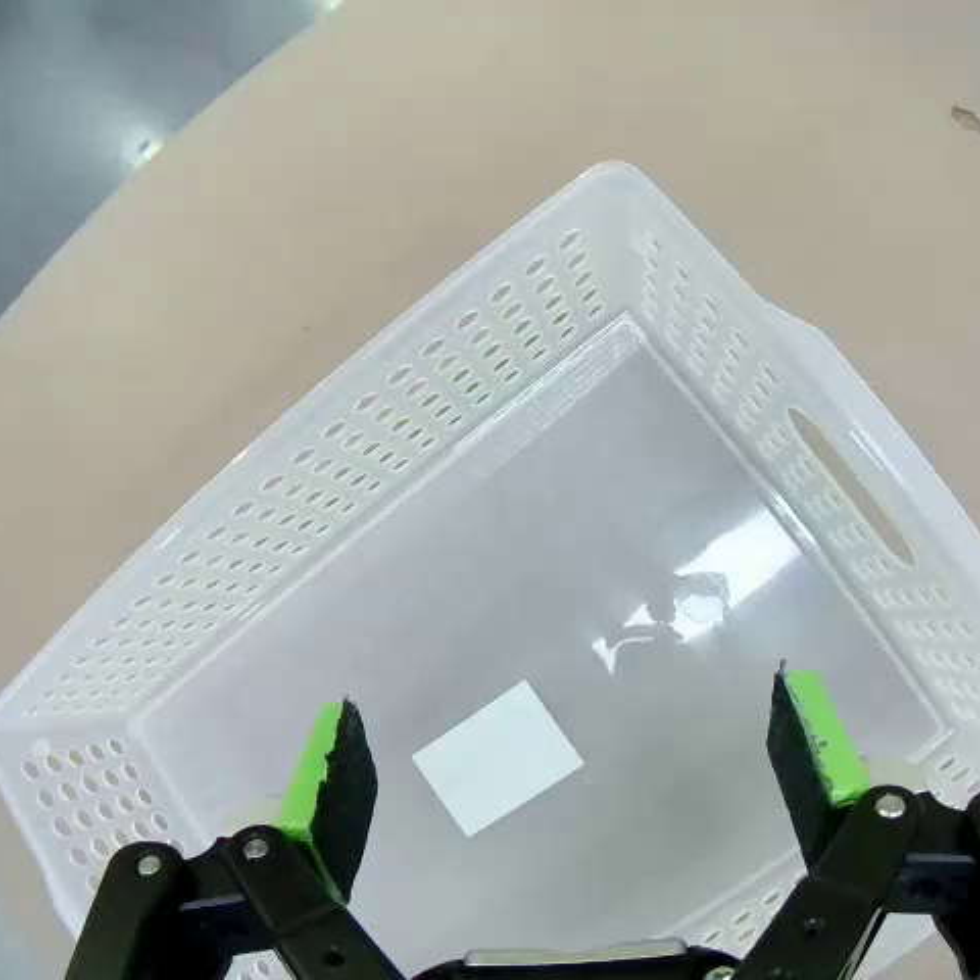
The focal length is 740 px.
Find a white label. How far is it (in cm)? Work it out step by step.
Pixel: (497, 758)
Edge pixels: (468, 716), (526, 803)
Span in pixels = √((526 − 468)² + (803 − 716)²) = 105 px
Real span ≈ 3.7 cm
Depth = focal length × real span ÷ span in pixels = 740 × 3.7 ÷ 105 = 26.1 cm
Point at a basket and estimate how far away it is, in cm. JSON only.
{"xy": [727, 307], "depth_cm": 18.5}
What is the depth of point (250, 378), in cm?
27.4
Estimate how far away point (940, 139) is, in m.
0.239
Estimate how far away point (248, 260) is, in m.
0.280
